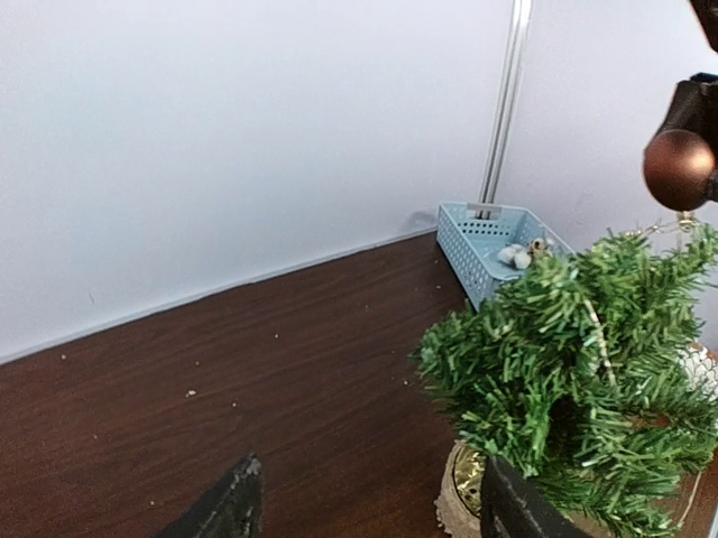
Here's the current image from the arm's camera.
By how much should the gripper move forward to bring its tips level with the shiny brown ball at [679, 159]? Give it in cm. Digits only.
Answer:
9.6
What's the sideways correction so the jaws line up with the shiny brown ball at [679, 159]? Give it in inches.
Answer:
right 6.3
